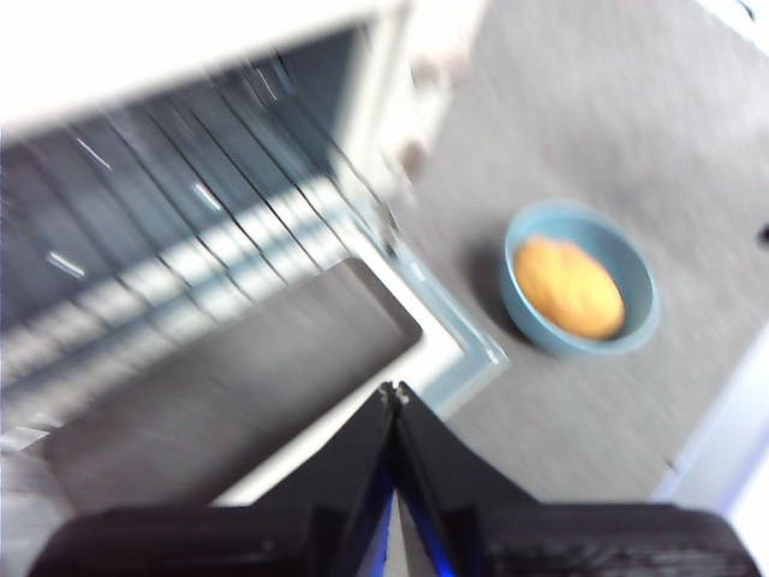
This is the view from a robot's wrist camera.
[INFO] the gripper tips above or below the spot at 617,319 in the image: below
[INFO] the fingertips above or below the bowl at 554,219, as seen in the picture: below
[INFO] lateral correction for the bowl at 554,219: right
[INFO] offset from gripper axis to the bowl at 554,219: right: 0.128 m; down: 0.030 m
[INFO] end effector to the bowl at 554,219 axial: 0.325 m
